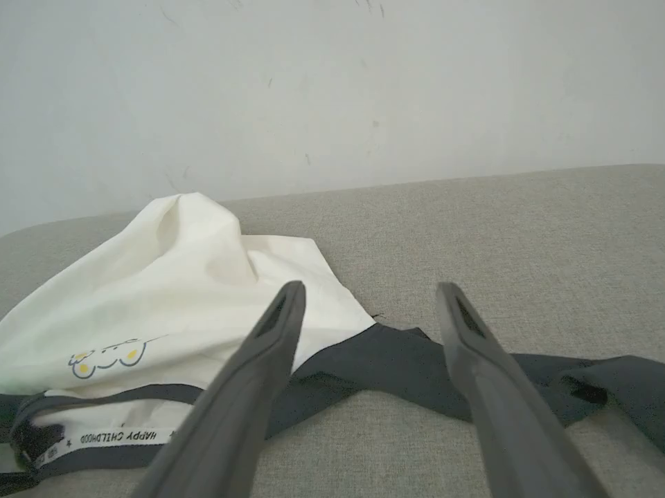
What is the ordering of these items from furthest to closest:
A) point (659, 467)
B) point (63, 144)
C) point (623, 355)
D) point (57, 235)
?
point (63, 144) > point (57, 235) > point (623, 355) > point (659, 467)

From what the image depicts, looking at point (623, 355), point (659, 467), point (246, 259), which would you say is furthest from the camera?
point (246, 259)

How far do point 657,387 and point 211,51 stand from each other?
0.61 meters

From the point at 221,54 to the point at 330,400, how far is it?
0.51 metres

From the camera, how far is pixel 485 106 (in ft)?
1.68

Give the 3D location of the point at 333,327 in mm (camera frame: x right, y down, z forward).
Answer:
(1, 55, 241)

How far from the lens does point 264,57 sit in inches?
20.06

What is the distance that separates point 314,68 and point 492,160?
328mm

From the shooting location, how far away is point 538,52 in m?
0.45

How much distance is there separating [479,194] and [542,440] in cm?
38.3

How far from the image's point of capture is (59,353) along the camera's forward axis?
0.946ft

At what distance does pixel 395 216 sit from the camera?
380mm

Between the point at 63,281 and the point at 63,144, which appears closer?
the point at 63,281

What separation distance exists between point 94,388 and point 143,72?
0.48 m

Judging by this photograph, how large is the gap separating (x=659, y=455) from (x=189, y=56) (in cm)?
66.1

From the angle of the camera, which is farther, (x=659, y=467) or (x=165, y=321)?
(x=165, y=321)

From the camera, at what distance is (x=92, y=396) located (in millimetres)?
257

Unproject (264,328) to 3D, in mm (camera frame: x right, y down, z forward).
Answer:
(-17, 21, 91)

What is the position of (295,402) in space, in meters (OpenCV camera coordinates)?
(-0.023, 0.096, 0.217)

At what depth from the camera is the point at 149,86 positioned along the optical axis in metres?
0.56

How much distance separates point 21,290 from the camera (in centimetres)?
39.3

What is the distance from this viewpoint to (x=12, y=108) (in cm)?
60.9

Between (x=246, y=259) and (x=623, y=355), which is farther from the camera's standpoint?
(x=246, y=259)
